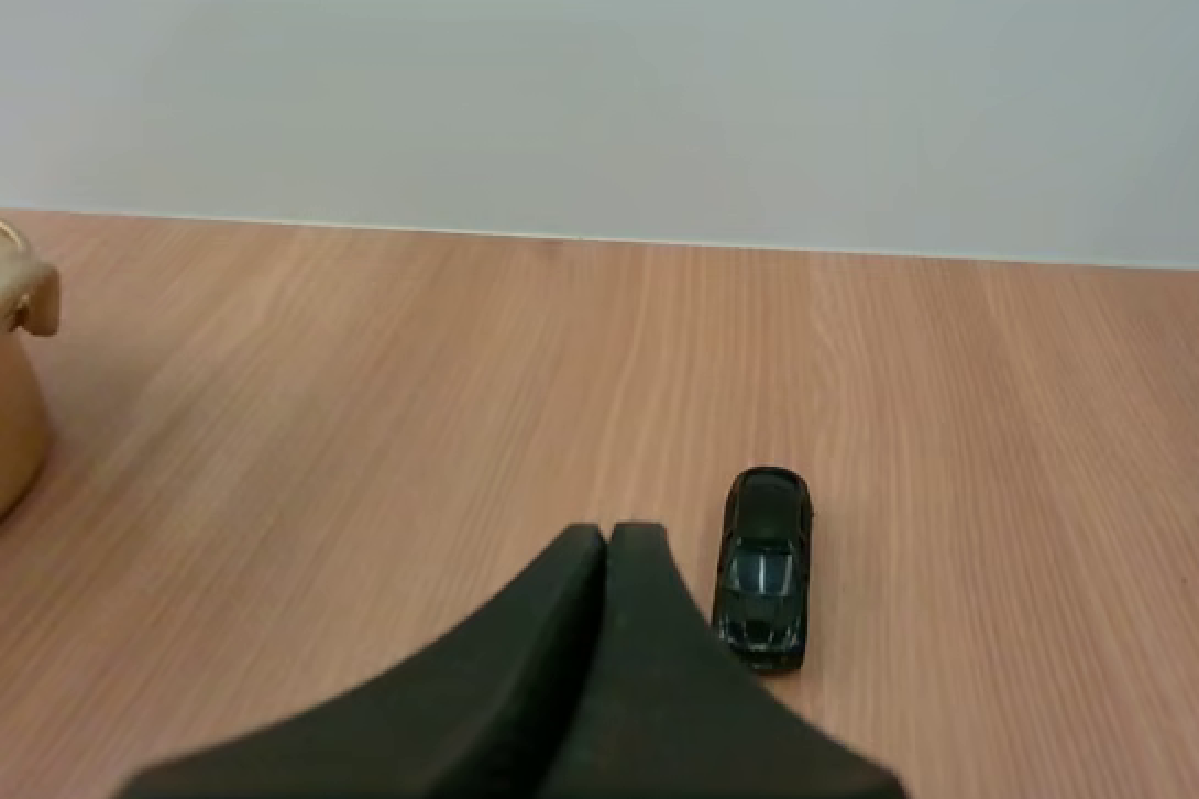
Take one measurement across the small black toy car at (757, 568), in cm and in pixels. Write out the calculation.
Actual span: about 2.6 cm
Opposite edges: (718, 566), (808, 571)
Apparent span = sqrt((808 - 718)^2 + (571 - 566)^2) = 90 px
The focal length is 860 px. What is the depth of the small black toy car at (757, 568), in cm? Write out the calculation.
Distance from the camera = focal length * actual span / apparent span = 860 * 2.6 / 90 = 24.8 cm
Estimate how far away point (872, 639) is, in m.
0.249
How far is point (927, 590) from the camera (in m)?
0.263
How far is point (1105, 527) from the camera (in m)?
0.285
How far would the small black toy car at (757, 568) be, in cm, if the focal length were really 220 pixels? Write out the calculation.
Distance from the camera = focal length * actual span / apparent span = 220 * 2.6 / 90 = 6.4 cm
